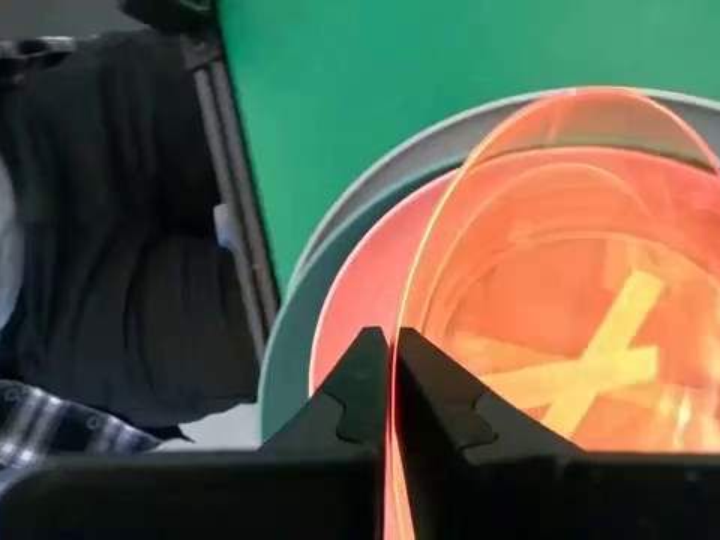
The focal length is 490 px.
Between the surface at <122, 150> and the amber translucent plate at <573, 285>, the greater distance from the camera belongs to the surface at <122, 150>.
The scene depth at the surface at <362, 77> is 23.7 centimeters.
The distance between the camera and the surface at <708, 393> comes out to 16.7 centimeters.
